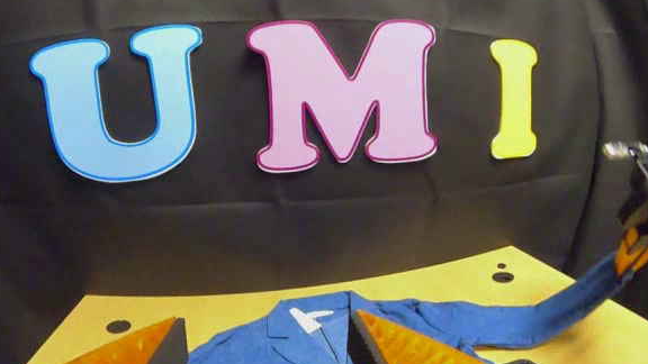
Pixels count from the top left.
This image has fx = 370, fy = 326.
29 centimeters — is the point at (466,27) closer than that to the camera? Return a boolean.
false
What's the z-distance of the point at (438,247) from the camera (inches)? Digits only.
32.9
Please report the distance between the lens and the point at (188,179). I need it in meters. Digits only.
0.626
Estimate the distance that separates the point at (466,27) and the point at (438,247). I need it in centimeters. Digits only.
57.0
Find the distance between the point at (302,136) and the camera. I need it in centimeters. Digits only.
64.8
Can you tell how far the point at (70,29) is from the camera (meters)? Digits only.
0.467
